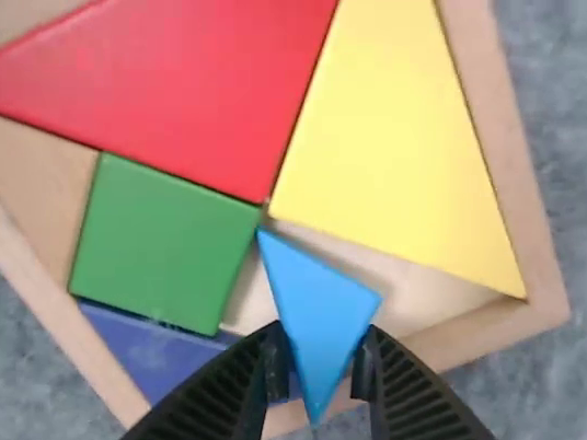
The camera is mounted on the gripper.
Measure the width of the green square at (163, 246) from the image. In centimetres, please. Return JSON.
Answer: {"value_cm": 3.6}
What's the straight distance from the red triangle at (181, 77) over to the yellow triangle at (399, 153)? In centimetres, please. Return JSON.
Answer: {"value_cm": 5.0}
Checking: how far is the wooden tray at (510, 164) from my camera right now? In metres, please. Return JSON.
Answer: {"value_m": 0.118}
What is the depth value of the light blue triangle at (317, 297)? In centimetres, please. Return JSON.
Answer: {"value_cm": 11.9}
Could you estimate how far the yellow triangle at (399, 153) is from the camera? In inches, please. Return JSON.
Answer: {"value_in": 4.5}
